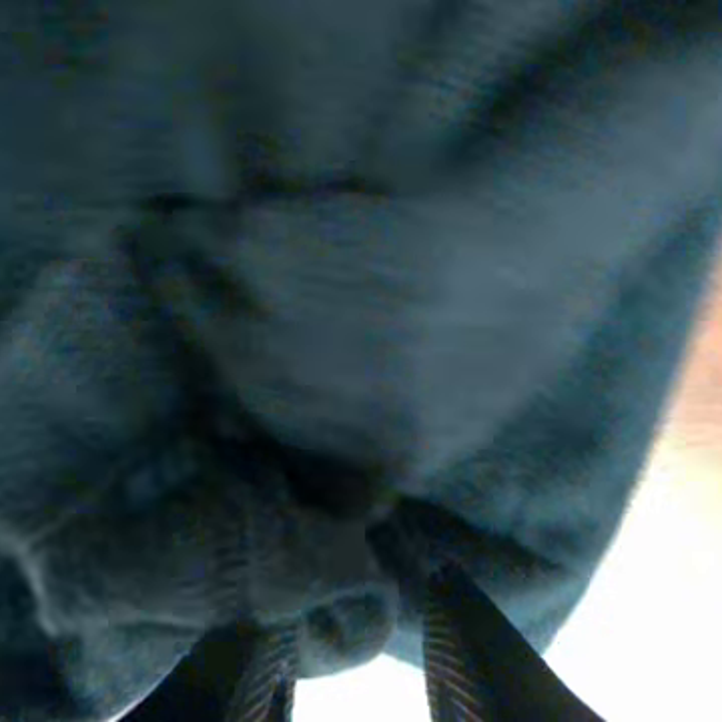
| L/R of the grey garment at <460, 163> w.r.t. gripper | Right. |
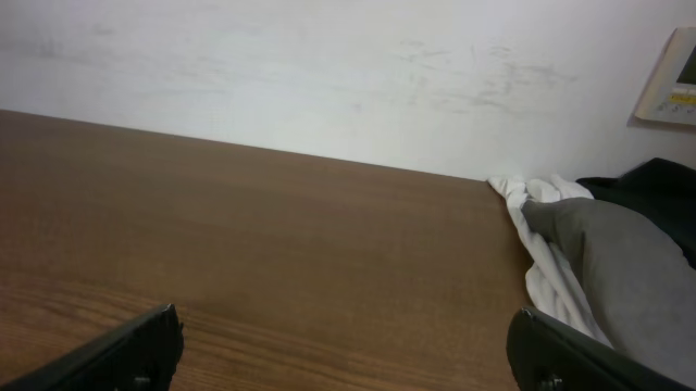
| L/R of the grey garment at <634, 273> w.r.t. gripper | Right. |
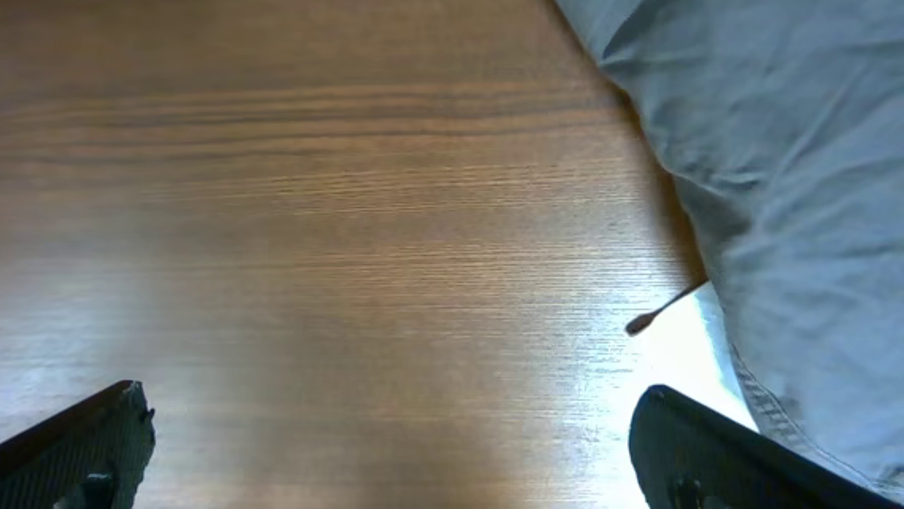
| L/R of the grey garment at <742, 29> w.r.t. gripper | Right. |
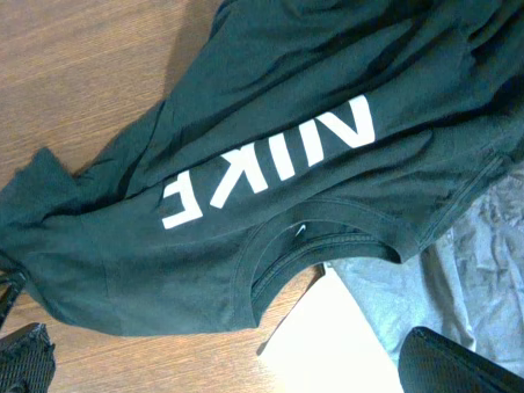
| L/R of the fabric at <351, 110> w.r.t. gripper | Right. |
